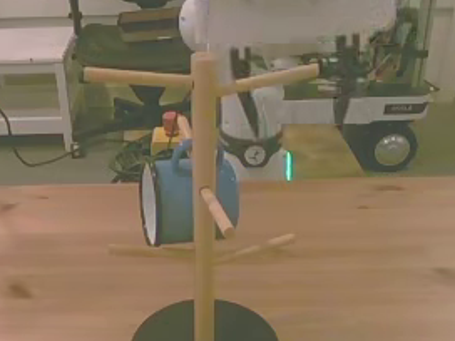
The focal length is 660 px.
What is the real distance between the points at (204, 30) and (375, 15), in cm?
16.9
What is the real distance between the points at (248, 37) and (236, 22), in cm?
1.9
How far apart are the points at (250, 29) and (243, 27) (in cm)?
0.7
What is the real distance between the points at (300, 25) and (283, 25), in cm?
1.7
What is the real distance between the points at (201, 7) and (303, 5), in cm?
10.1
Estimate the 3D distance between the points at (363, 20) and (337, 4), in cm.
3.2
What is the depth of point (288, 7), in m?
0.651
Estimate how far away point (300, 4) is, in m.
0.649
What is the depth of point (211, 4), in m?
0.650
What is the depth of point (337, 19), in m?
0.653
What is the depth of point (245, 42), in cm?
66.7
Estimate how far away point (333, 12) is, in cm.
65.1
